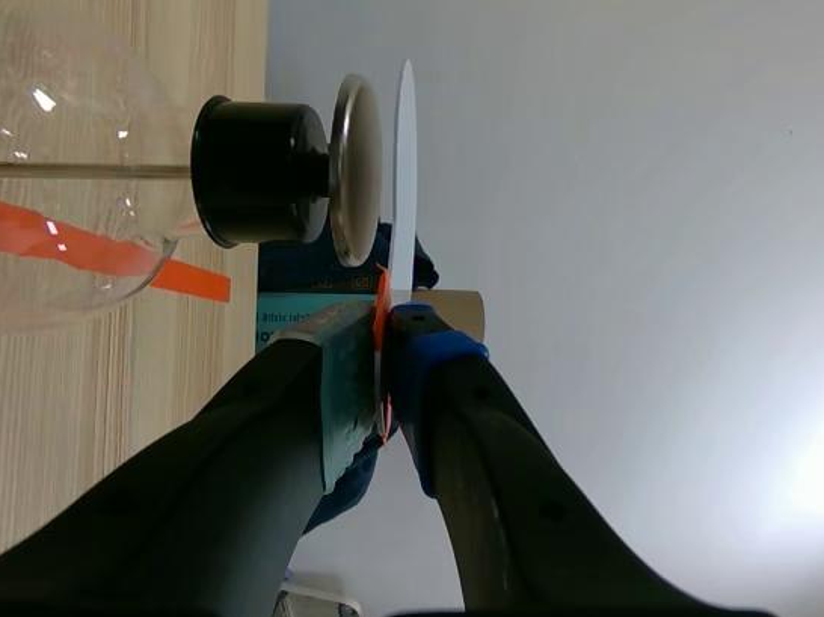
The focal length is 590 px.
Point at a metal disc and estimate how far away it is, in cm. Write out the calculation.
Location: (355, 142)
Endpoints: (355, 76), (355, 266)
Apparent size = 266 - 76 = 190 px
True size ≈ 4.5 cm
Depth = focal length × true size / apparent size = 590 × 4.5 / 190 = 14.0 cm
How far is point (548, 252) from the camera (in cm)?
109.9
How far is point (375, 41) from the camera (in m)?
0.89
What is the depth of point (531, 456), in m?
0.08
